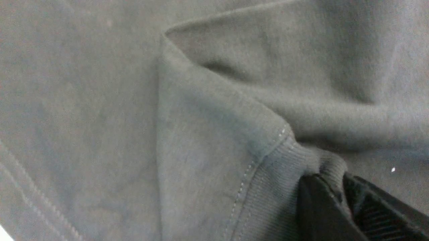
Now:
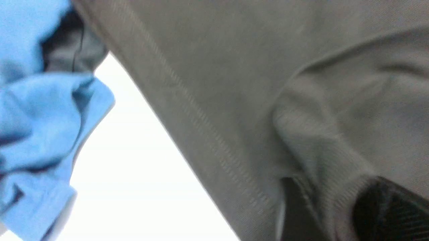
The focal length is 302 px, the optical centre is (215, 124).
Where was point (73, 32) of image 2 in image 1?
out of view
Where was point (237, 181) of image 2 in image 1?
[36, 215]
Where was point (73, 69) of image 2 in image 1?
out of view
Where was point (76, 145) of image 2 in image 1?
out of view
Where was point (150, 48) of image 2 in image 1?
out of view
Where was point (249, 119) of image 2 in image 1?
[44, 135]
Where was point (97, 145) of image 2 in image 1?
out of view
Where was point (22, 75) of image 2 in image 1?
out of view
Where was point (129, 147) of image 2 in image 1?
out of view
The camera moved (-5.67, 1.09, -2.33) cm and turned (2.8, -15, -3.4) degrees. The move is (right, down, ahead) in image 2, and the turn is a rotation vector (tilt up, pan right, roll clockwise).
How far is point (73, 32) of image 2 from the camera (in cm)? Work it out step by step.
Same point in image 1: out of view, so can't triangulate
Estimated depth ≈ 20.3 cm
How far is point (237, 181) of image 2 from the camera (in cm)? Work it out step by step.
Same point in image 1: (36, 215)
Lens distortion: small
Corrected for the turn = (36, 215) rotated by (-2.8, 15, 3.4) degrees = (124, 213)
Shift in x = 124 − 237 = -113 px
Pixels from centre = 124 − 215 = -91 px
Depth = (focal length × move right − pixels from centre × move ahead) ÷ shift = (302 × (-5.67) − (-91) × (-2.33)) ÷ (-113) = (-1712.34 − 212.03) ÷ (-113) = -1924.37 ÷ (-113) = 17.0 cm
